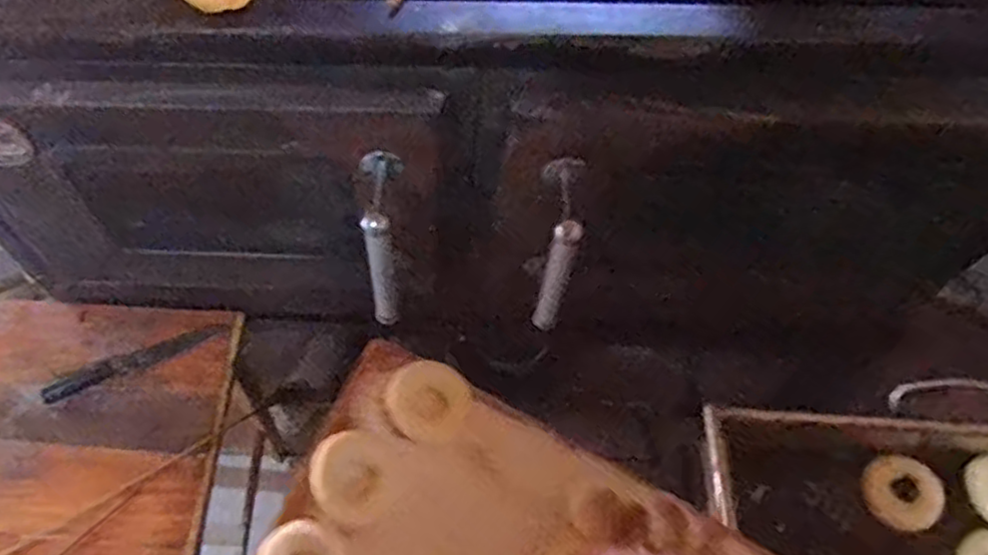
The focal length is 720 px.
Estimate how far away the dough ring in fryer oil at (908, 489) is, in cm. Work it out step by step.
Edges: (862, 494), (945, 494)
Actual span ≈ 8.6 cm
Span in pixels = 945 - 862 = 83 px
Distance from the camera = focal length × actual span / span in pixels = 720 × 8.6 / 83 = 74.6 cm
